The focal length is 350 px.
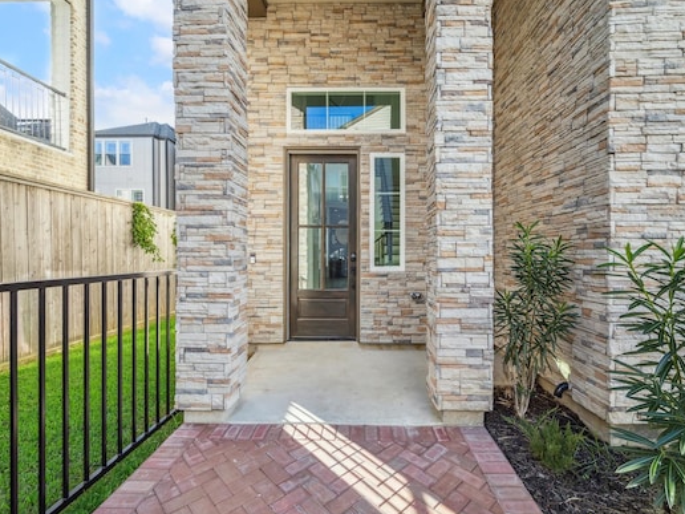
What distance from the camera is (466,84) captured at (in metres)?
2.30

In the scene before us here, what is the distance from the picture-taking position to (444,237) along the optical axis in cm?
231

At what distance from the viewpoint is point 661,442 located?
3.78 ft

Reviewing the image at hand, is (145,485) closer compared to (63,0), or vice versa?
(145,485)

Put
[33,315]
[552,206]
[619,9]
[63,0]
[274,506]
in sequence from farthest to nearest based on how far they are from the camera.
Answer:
[63,0] → [33,315] → [552,206] → [619,9] → [274,506]

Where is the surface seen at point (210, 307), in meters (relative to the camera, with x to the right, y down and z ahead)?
(-0.89, 0.34, 2.42)

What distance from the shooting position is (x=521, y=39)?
10.8 feet

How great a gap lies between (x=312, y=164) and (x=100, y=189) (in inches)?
550

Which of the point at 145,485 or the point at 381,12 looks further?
the point at 381,12

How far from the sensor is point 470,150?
2.31 metres

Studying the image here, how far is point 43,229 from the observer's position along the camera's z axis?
157 inches

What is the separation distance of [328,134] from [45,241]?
3.38m

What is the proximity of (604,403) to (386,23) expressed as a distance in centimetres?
445

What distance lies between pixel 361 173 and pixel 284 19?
2086 mm

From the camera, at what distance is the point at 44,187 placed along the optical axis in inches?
157

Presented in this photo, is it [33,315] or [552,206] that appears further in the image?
[33,315]

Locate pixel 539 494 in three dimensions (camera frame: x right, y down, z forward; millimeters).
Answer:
(980, 1174, 1664)

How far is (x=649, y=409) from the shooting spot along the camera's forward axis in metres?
1.39

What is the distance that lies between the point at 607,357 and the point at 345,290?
2.85 m

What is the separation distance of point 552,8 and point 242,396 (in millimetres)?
3947

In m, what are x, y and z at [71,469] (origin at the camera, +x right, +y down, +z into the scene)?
(-1.52, 1.19, 2.04)

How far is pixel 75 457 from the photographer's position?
7.02 ft

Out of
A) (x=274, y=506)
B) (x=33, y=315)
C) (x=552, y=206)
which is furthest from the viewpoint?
(x=33, y=315)
